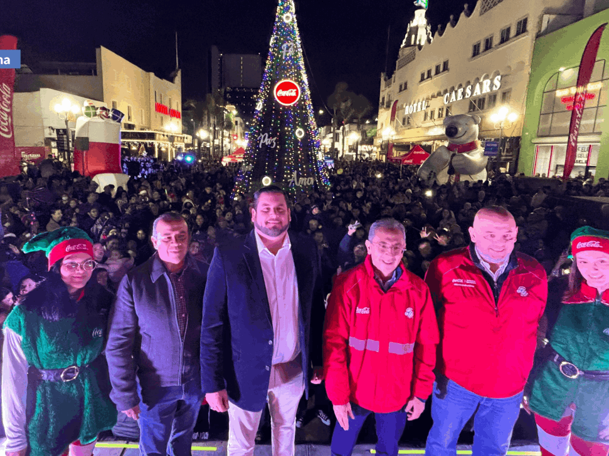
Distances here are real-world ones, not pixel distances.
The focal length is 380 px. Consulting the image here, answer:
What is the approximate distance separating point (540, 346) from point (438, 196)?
853 centimetres

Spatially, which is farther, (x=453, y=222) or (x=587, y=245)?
(x=453, y=222)

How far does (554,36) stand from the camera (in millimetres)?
23205

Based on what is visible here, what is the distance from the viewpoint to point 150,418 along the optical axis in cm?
265

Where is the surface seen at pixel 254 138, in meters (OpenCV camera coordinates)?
(-1.36, -2.50, 10.49)

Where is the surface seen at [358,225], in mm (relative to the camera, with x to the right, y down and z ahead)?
(799, -43, 5503)

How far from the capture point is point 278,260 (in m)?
2.56

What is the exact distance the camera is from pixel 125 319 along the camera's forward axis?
2.50m

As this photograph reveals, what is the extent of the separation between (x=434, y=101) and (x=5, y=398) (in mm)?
42090

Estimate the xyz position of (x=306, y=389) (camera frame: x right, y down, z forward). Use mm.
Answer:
(17, 1173, 2733)

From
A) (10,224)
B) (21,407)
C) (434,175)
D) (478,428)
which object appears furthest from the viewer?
(434,175)

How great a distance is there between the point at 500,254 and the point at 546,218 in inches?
265

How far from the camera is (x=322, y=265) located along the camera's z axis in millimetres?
3785

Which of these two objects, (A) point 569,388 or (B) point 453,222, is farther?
(B) point 453,222

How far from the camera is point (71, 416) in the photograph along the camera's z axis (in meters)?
2.46

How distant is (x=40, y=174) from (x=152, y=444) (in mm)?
14579

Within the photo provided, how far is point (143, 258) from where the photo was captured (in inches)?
221

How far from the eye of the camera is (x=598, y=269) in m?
2.40

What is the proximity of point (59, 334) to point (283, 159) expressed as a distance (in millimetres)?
8497

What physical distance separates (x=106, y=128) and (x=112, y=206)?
469 centimetres

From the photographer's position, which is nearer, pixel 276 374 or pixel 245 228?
pixel 276 374

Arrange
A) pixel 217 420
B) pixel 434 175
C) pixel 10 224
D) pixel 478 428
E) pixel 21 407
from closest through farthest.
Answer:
pixel 21 407, pixel 478 428, pixel 217 420, pixel 10 224, pixel 434 175

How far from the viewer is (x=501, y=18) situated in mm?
28396
